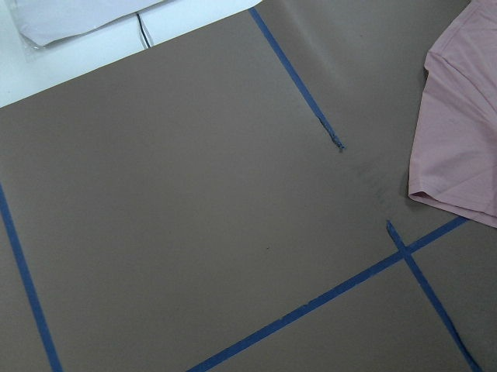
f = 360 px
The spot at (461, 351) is 0.0cm above the tabletop.
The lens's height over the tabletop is 42.7cm.
